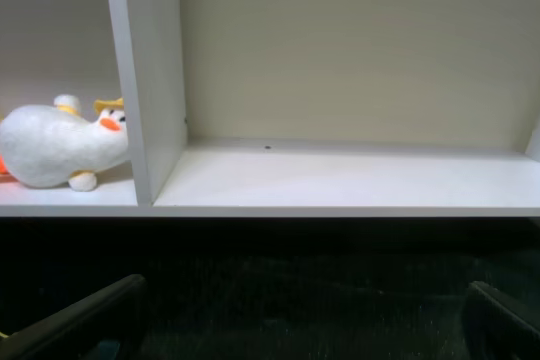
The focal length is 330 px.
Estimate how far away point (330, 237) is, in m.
0.434
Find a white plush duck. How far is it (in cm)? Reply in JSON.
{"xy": [58, 148], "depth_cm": 29.1}
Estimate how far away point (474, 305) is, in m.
0.091
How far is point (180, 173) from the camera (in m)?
0.364
